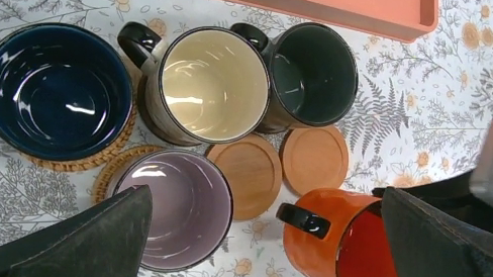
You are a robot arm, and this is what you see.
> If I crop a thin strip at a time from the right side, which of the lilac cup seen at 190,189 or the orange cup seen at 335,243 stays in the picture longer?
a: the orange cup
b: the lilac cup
b: the lilac cup
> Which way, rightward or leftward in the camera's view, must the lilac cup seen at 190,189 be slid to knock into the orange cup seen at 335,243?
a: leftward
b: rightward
b: rightward
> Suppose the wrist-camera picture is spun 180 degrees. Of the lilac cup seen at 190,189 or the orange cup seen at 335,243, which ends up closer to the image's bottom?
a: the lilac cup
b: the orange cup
a: the lilac cup
